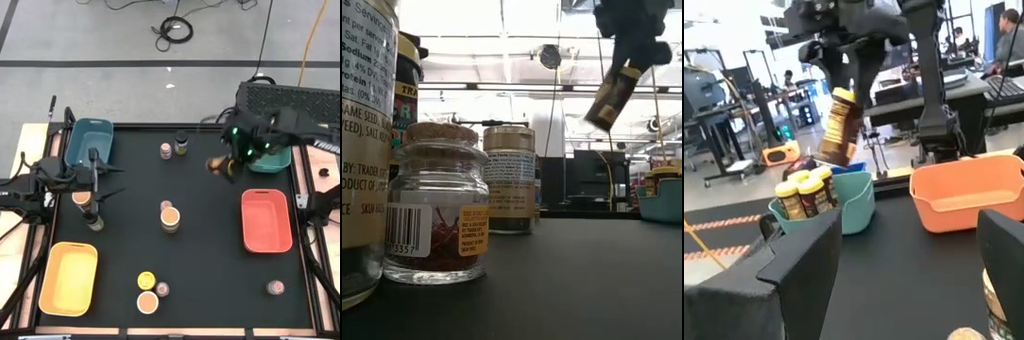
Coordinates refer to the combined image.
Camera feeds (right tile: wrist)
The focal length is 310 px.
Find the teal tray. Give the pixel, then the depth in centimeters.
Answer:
(853, 200), 57.8 centimeters

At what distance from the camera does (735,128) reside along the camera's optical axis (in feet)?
14.942

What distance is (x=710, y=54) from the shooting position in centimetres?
435.4

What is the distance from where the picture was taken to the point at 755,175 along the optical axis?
4.291 meters

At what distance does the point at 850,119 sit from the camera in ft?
1.394

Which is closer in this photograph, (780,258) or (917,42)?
(780,258)

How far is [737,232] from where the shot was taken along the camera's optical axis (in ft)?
9.121

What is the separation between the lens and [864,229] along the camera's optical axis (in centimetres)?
61.3

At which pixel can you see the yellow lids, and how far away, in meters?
(805, 187), 0.604 meters

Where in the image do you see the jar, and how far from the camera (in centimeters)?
(839, 127), 42.5 centimeters

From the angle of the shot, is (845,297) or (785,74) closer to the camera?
(845,297)

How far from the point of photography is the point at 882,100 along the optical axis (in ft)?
3.647

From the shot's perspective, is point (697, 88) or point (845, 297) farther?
point (697, 88)

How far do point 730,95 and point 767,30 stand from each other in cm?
155.6

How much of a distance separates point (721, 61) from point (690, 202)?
1987 mm

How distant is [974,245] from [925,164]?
1.116 feet

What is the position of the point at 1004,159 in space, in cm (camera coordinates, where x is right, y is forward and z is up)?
(29.9, 58.1, 2.2)

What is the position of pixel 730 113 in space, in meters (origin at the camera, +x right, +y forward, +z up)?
(-1.598, 4.162, 0.734)

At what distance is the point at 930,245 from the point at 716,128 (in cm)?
424.0

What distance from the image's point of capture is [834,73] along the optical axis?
45.1cm
